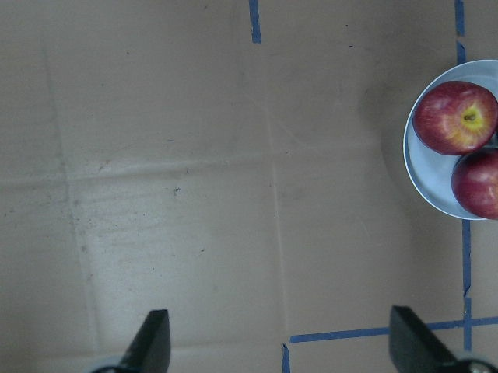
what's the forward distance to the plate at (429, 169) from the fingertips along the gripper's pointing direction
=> 11.0 inches
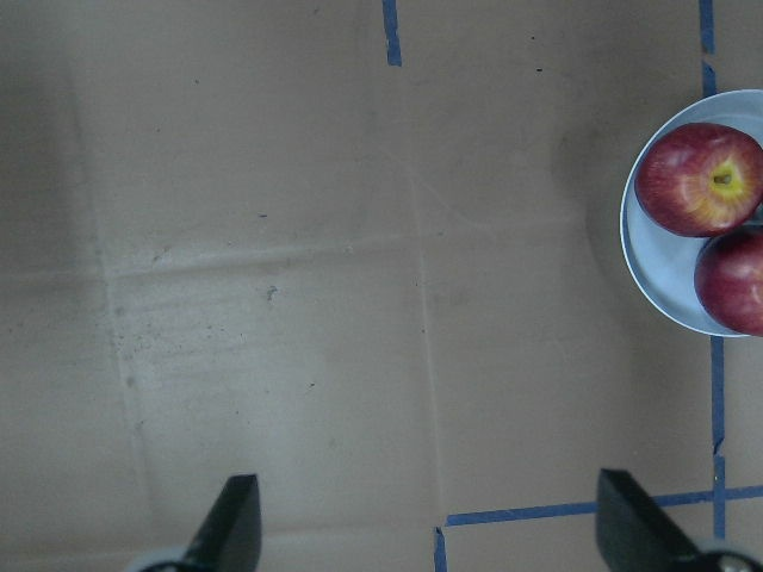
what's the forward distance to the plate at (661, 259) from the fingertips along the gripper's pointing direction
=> 11.0 inches
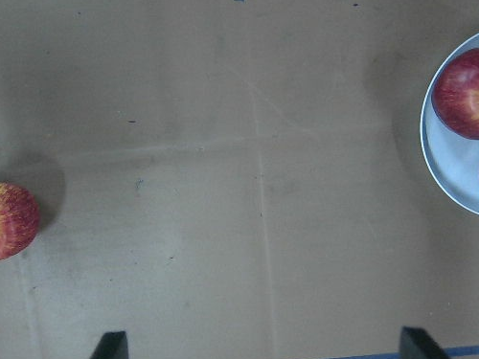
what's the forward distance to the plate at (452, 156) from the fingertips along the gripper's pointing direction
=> 11.0 inches
